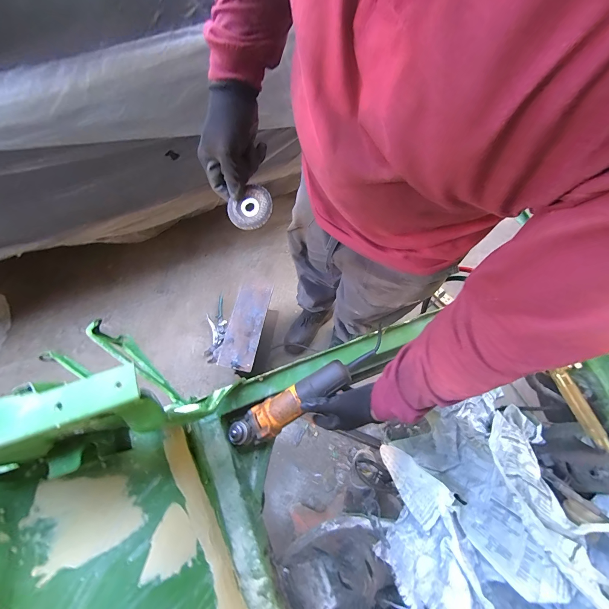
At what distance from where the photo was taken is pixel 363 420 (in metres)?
0.501

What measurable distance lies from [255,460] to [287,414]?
146mm

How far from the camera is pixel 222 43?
1.177ft

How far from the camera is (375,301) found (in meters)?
0.670

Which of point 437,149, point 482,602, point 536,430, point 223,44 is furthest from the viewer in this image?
point 536,430

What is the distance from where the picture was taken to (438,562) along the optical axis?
544 mm

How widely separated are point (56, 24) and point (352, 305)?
2.943 ft

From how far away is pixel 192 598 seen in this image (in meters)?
0.384

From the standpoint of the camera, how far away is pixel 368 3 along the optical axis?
189 mm

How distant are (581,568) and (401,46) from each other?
2.433ft

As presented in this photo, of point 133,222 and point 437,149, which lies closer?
point 437,149

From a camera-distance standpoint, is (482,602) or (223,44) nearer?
(223,44)

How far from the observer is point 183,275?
145.7 centimetres

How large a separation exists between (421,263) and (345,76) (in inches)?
13.42

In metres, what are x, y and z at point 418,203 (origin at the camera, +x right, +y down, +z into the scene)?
(0.129, -0.115, 0.332)

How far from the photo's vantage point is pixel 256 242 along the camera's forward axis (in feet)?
4.941

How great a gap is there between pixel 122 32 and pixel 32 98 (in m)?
0.268

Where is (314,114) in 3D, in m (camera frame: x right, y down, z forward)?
(0.010, -0.187, 0.290)

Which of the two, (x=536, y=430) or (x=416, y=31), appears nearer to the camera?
(x=416, y=31)

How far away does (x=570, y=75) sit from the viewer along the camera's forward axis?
146 mm

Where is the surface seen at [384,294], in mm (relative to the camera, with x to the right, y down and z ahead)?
(172, -21, 627)

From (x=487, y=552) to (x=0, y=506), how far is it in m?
0.776

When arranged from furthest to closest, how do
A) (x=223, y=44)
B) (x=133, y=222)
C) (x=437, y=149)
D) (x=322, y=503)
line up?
(x=133, y=222)
(x=322, y=503)
(x=223, y=44)
(x=437, y=149)
